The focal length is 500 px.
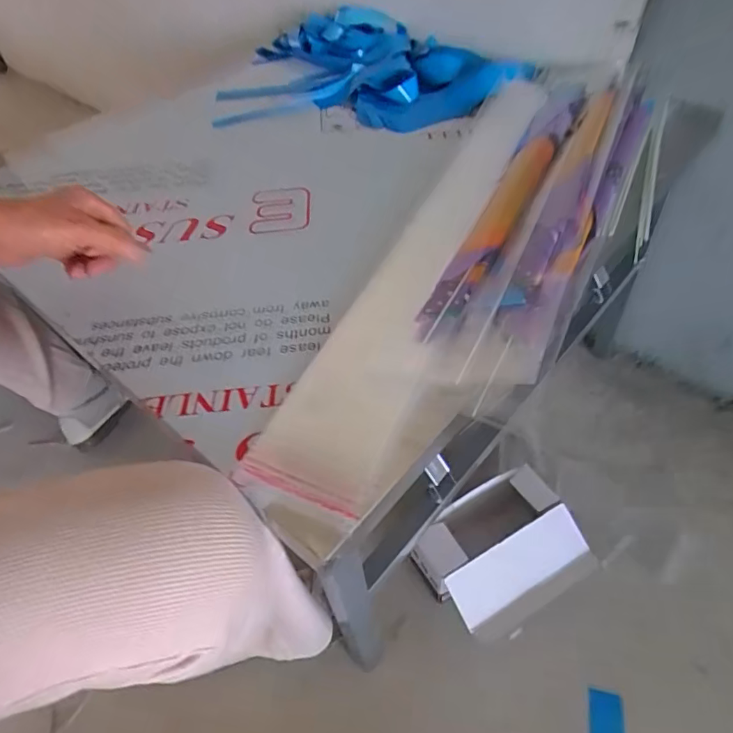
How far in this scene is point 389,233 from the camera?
878 millimetres

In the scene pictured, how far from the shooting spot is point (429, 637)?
674mm

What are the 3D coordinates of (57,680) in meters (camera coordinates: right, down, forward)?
(-0.166, 0.169, 0.271)

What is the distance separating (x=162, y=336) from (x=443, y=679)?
0.536 meters

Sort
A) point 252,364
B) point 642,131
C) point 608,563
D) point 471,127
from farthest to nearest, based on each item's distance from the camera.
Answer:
point 608,563 > point 471,127 > point 642,131 > point 252,364

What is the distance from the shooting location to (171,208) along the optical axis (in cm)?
61.5

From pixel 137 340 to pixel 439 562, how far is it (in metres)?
0.470

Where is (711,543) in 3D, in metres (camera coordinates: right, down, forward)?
(0.528, 0.271, 0.773)

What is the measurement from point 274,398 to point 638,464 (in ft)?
2.303

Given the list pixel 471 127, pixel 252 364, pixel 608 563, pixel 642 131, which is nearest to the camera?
pixel 252 364

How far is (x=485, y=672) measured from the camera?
0.630m

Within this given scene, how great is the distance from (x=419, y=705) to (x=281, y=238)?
0.788 m

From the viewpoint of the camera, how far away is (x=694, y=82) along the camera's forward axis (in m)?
0.679

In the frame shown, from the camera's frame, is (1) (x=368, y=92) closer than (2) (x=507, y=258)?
No

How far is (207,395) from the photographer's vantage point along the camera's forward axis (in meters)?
0.419

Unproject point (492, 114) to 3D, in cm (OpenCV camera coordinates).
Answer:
(17.3, -34.5, 69.1)

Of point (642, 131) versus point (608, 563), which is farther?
point (608, 563)

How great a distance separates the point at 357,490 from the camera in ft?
1.154

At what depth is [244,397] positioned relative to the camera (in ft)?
1.358

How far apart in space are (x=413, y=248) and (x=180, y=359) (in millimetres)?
560

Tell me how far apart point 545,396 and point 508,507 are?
0.201 metres

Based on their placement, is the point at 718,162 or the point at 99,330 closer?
the point at 99,330

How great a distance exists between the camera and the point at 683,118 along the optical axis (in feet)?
2.375
